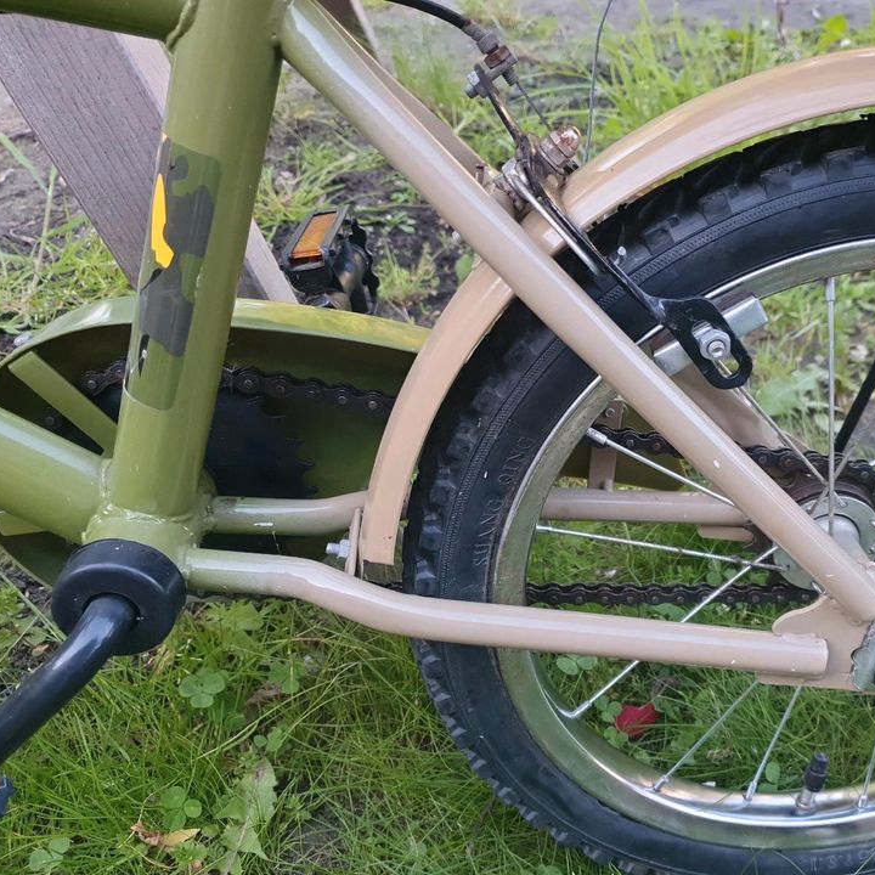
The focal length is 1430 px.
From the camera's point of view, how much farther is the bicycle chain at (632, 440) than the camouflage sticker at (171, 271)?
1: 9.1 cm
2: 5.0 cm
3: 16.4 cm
3
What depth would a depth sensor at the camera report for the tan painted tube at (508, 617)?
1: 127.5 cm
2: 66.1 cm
2
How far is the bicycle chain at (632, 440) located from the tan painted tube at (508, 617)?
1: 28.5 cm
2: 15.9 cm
2
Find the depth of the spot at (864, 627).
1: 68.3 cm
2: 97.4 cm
1
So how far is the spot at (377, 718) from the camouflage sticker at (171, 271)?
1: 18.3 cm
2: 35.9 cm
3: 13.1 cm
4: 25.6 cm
2
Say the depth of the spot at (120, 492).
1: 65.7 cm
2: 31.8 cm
1
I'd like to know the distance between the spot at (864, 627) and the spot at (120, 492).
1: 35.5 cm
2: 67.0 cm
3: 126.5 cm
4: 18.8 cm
1
